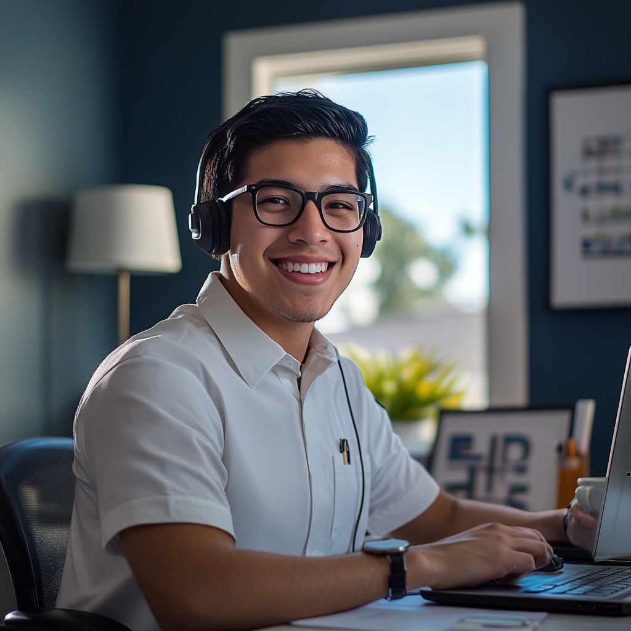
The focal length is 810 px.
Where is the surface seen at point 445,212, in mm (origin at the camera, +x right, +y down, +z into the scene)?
(503, -398, 3135)

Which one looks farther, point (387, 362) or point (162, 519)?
point (387, 362)

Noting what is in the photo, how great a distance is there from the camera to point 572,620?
871mm

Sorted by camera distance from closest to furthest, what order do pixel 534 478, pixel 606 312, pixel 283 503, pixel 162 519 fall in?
pixel 162 519 < pixel 283 503 < pixel 534 478 < pixel 606 312

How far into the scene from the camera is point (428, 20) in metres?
3.05

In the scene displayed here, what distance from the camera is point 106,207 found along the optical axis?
2.86 meters

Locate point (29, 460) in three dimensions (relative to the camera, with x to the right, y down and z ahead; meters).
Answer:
(-0.45, 0.23, 1.28)

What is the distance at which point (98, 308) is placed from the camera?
3.27 meters

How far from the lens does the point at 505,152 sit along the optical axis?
2945 mm

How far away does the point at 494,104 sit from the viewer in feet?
9.75

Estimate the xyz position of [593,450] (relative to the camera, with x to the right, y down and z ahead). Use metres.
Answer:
(0.95, 0.46, 2.79)

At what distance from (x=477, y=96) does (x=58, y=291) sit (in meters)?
1.75

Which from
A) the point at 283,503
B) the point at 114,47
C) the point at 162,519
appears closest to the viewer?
the point at 162,519

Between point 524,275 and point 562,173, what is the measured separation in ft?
1.25

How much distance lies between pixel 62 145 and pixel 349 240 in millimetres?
2040

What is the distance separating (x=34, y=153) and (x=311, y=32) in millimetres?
1154

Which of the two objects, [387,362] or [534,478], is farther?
[387,362]

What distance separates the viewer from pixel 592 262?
2818mm

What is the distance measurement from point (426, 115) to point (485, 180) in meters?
0.37

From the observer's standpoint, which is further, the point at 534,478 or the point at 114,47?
the point at 114,47

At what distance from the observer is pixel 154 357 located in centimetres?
109

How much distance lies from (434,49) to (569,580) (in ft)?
8.09

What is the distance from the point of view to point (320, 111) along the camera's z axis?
4.42ft
